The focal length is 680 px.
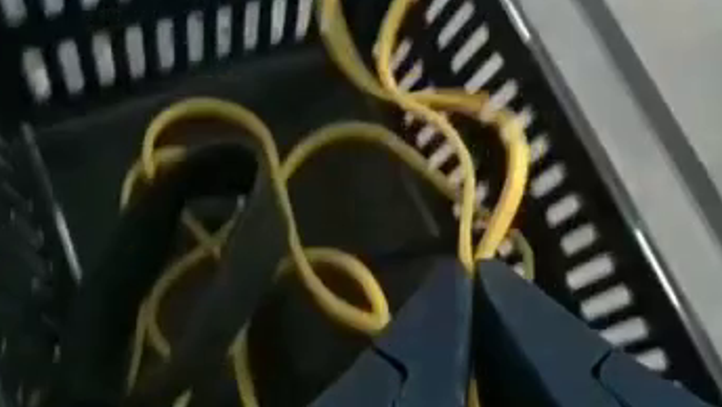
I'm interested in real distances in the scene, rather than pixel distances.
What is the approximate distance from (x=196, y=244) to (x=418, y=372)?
10.2 centimetres

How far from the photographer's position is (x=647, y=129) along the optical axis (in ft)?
4.76

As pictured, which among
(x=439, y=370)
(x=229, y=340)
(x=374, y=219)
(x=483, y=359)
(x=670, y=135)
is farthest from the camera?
(x=670, y=135)

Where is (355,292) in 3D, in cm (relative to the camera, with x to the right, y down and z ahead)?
(-0.1, 1.9, 14.9)

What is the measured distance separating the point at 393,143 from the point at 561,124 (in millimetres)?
47

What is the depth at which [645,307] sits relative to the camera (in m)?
0.13

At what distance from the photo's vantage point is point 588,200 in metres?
0.14

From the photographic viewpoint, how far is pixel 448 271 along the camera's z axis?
0.328 ft

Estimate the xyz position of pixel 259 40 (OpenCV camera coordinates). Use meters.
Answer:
(-0.026, -0.042, 0.177)

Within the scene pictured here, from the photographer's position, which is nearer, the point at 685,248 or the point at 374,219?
the point at 374,219

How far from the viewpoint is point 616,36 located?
1528mm

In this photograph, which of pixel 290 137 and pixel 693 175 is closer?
pixel 290 137

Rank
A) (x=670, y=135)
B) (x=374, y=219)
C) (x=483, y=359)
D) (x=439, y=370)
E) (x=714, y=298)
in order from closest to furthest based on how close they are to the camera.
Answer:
(x=439, y=370) < (x=483, y=359) < (x=374, y=219) < (x=714, y=298) < (x=670, y=135)

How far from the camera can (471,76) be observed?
161mm

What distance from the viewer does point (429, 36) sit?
16.9 cm

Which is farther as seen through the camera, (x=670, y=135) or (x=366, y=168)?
(x=670, y=135)

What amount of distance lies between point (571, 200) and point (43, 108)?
0.12 meters

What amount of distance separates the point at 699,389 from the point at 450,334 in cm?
7.6

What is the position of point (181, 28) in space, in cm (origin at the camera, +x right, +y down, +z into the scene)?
(-4.1, -4.1, 16.1)

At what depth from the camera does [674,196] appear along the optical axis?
55.37 inches

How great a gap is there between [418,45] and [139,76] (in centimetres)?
6.8

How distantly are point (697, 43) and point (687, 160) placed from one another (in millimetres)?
344

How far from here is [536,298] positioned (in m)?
0.09
